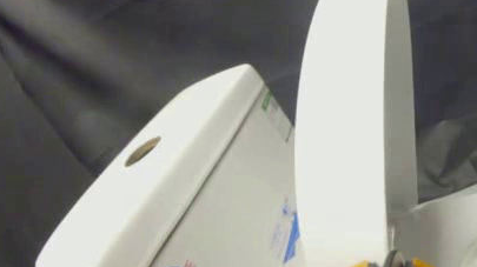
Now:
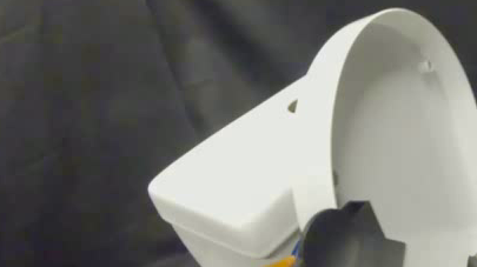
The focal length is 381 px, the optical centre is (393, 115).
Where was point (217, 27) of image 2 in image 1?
[97, 92]
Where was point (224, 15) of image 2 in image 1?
[98, 79]
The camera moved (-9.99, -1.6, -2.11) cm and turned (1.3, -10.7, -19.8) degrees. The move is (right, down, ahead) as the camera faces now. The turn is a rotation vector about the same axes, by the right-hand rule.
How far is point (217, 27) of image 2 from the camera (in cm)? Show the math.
Same point in image 1: (97, 92)
Lens distortion: too large to triangulate
Depth ≈ 107.8 cm
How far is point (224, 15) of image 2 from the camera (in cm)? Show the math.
Same point in image 1: (98, 79)
Lens distortion: too large to triangulate
Depth ≈ 102.9 cm
